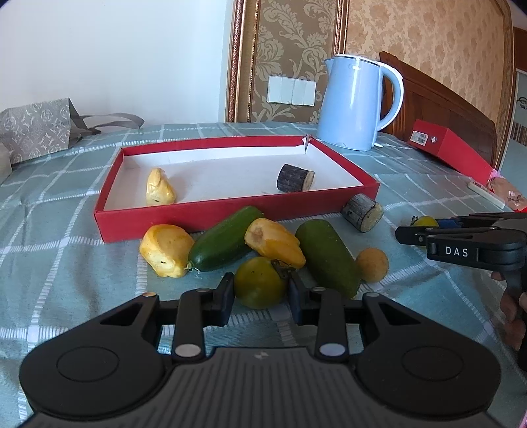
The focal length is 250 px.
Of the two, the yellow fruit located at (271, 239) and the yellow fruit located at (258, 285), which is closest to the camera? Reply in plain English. It looks like the yellow fruit located at (258, 285) is nearer.
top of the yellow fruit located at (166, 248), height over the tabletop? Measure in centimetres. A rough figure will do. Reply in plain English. Its top is 3 cm up.
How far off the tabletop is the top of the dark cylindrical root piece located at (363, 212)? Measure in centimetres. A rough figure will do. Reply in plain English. It reaches 3 cm.
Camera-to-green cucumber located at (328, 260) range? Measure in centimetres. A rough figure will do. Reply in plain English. Close to 17 cm.
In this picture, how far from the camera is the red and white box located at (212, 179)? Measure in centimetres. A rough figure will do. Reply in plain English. 32 cm from the camera.
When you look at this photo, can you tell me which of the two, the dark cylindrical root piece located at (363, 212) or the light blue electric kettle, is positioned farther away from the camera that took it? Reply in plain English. The light blue electric kettle, by depth.
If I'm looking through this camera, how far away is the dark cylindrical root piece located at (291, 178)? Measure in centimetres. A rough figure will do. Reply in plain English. Approximately 29 cm.
